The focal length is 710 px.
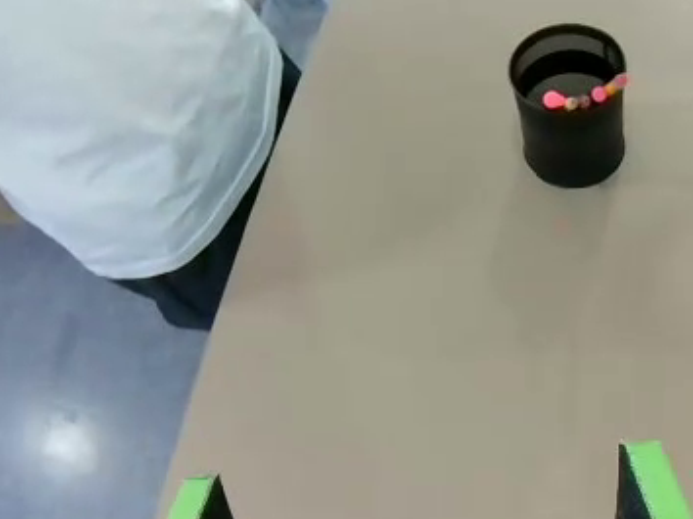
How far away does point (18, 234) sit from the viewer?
83.56 inches

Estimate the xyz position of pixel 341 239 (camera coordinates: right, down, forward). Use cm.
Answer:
(-0.4, -1.6, 58.2)

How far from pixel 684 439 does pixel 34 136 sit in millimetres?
588

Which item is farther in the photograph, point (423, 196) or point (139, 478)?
point (139, 478)

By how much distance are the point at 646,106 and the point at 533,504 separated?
33.4 cm

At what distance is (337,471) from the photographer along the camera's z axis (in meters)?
0.500

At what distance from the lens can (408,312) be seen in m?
0.536

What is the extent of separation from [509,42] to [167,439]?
1334mm

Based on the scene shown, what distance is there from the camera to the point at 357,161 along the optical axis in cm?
61.0

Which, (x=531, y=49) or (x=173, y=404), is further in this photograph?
(x=173, y=404)

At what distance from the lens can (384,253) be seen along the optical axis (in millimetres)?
564

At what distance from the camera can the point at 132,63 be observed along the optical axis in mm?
621

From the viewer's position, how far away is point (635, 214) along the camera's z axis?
1.670 ft

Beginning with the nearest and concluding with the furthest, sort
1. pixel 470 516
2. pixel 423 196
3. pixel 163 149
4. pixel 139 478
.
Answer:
pixel 470 516, pixel 423 196, pixel 163 149, pixel 139 478

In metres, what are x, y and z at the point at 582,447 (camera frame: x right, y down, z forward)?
(0.159, 0.128, 0.452)

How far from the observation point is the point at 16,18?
1.732 feet

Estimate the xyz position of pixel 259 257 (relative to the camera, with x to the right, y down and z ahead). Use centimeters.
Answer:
(-7.4, -0.2, 59.9)

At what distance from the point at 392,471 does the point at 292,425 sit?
8.6 cm

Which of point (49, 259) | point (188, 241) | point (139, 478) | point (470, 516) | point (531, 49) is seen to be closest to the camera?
point (470, 516)

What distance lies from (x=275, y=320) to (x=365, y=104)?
213 mm

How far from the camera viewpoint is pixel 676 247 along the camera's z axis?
48.7 centimetres

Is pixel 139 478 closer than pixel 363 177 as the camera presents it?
No

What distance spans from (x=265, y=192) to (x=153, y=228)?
0.163 m
